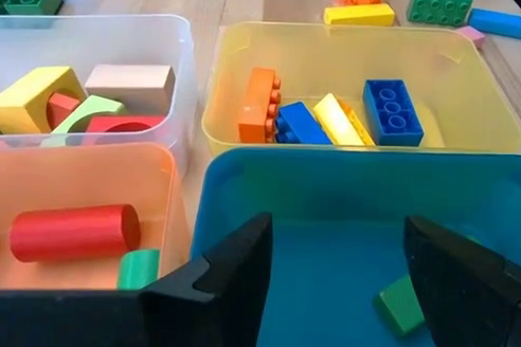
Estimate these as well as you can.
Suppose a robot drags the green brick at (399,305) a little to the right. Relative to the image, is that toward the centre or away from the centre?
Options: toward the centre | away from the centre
away from the centre
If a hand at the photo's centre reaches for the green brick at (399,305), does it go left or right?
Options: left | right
right
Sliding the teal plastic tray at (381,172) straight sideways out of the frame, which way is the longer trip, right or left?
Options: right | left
left
